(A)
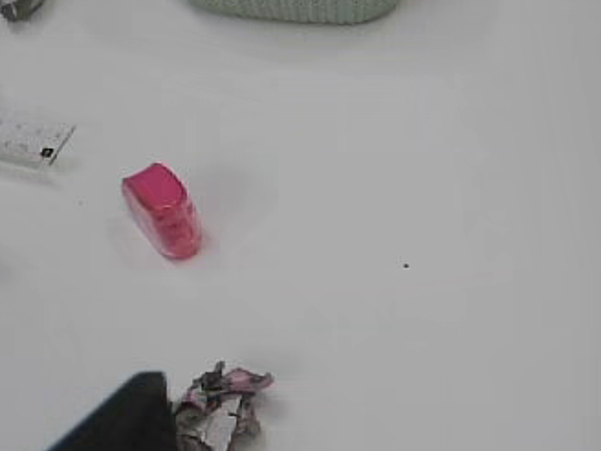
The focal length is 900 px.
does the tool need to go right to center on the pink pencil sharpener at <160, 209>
no
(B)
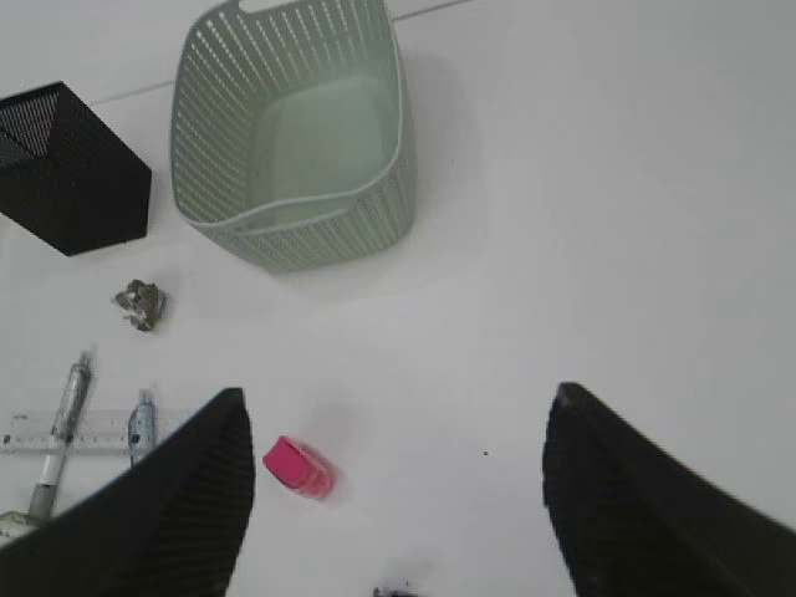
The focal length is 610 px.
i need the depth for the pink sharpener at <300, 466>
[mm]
340 millimeters
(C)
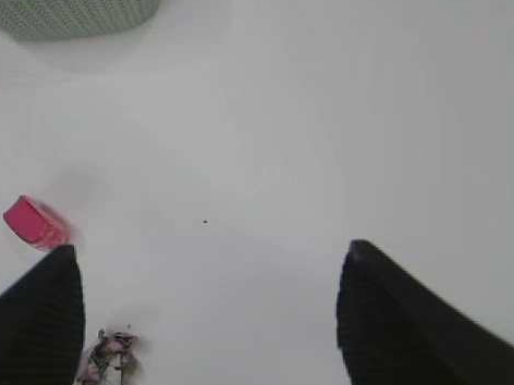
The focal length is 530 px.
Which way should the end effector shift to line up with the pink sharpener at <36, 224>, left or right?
left
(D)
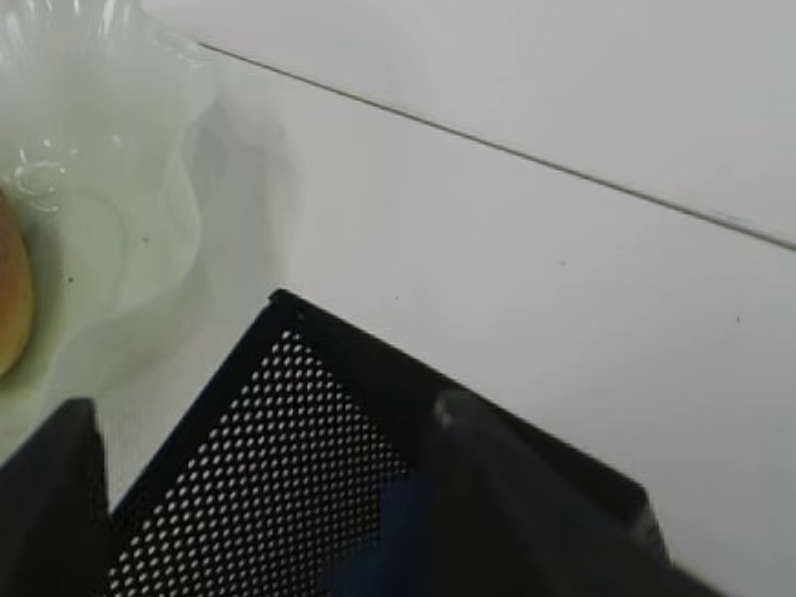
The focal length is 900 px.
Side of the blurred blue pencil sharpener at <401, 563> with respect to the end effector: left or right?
right
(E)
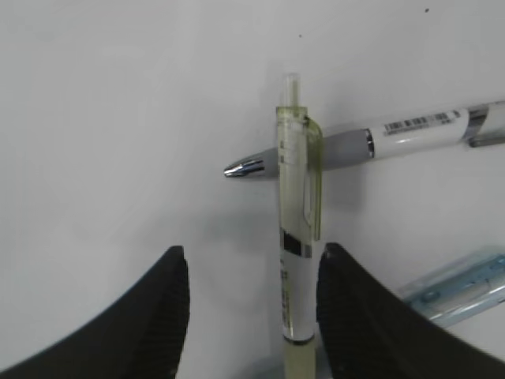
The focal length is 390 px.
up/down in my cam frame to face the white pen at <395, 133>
up
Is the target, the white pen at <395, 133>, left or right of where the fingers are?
right
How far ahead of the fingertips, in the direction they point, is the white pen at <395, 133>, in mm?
31 millimeters
